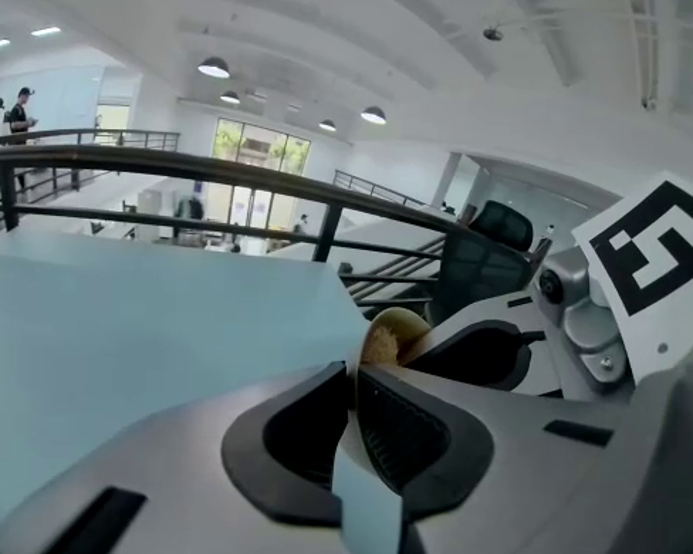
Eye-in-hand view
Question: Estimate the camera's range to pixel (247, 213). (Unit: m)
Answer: approximately 6.99 metres

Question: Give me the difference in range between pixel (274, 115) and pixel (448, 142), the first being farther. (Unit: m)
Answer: approximately 1.70 metres

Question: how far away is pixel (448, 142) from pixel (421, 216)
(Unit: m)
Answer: approximately 3.88 metres

